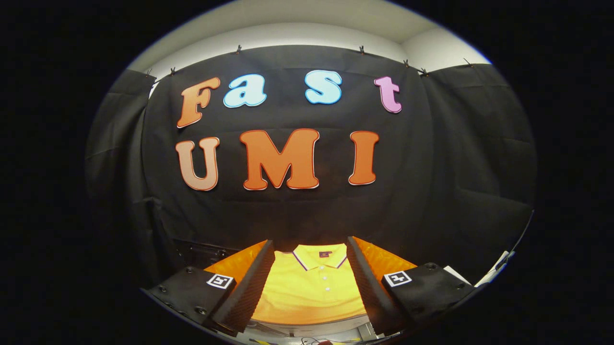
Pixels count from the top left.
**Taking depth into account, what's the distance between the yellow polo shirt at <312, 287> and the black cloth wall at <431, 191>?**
1.077 meters

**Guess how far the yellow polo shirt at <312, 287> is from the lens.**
0.280 meters

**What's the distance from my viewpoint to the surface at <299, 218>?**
0.777 meters

